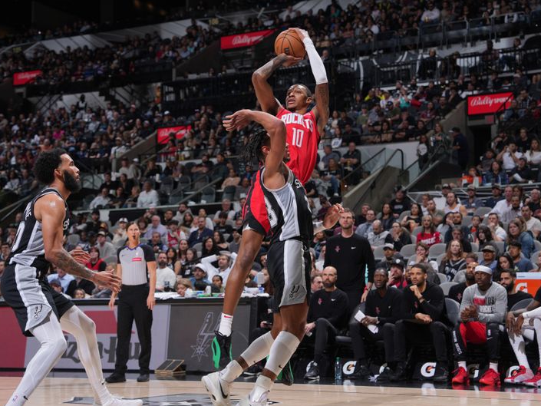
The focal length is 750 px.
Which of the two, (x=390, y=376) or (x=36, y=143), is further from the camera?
(x=36, y=143)

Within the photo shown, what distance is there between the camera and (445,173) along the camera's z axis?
18.6 m

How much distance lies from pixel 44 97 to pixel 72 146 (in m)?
7.47

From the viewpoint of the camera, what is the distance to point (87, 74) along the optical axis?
3293 cm

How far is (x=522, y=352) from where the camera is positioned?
883 cm

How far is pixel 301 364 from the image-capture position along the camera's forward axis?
10.4 meters

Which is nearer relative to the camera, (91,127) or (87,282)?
(87,282)

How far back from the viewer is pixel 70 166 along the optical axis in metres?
6.04

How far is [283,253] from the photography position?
5570mm

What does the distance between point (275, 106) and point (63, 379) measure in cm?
550

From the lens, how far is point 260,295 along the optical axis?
10.7 m

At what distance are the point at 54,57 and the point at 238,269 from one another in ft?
106

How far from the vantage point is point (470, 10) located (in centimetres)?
2480

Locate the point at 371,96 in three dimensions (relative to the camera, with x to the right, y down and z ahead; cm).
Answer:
(310, -328, 2295)

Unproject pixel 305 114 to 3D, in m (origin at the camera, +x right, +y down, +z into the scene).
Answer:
(0.30, -0.75, 6.31)

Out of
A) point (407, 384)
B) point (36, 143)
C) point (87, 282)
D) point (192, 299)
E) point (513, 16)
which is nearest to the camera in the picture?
point (407, 384)

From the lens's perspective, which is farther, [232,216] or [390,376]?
[232,216]

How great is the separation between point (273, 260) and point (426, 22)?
21.1m

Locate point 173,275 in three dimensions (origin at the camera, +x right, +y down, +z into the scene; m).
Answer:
(-1.76, 1.31, 13.49)

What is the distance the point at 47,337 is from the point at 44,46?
3465 cm

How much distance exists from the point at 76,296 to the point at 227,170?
7.99 meters

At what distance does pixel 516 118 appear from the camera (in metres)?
19.2

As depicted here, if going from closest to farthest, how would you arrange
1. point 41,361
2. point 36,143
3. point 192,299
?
point 41,361
point 192,299
point 36,143
